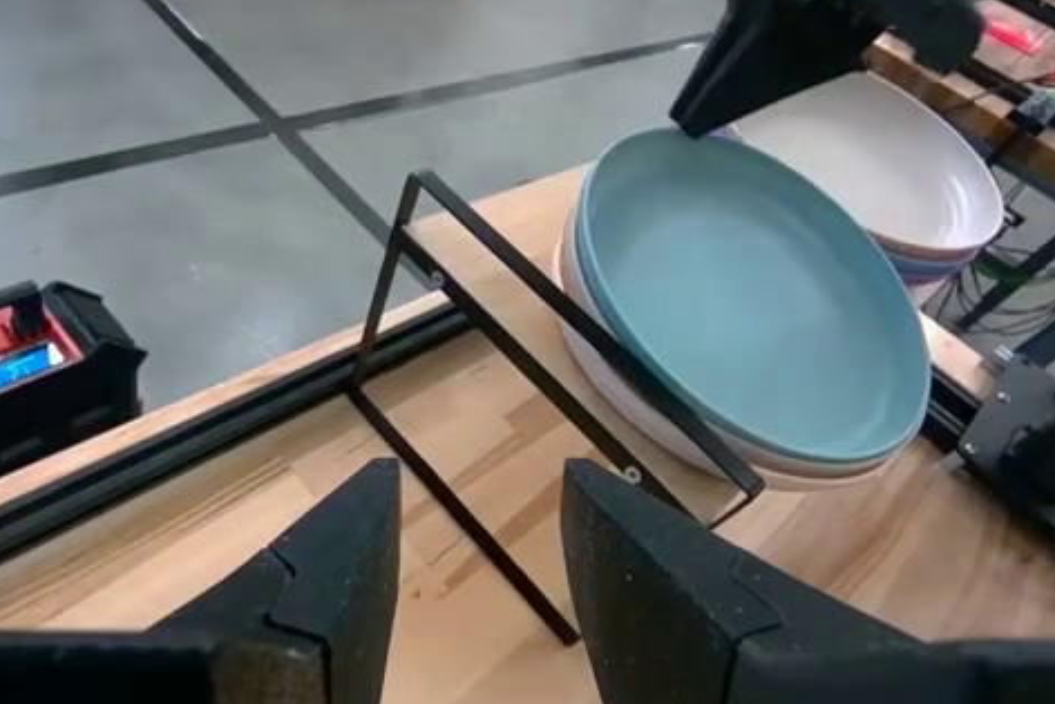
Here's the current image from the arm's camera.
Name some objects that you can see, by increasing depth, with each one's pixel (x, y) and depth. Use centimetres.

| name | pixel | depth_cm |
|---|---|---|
| teal plate | [736, 280] | 36.2 |
| white plate | [872, 146] | 47.7 |

